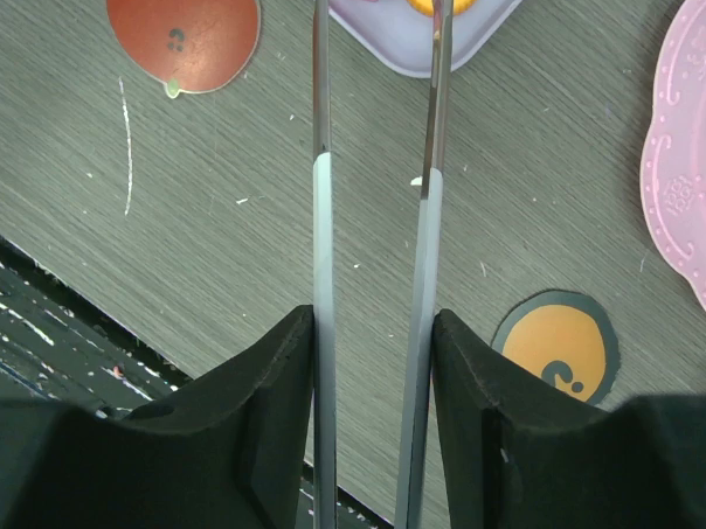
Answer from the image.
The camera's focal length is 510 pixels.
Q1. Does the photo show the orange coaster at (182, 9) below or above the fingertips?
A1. Above

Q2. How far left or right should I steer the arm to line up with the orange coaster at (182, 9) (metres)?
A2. Left 0.11 metres

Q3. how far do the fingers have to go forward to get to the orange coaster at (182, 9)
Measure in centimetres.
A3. 20 centimetres

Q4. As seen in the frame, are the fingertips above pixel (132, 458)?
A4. Yes

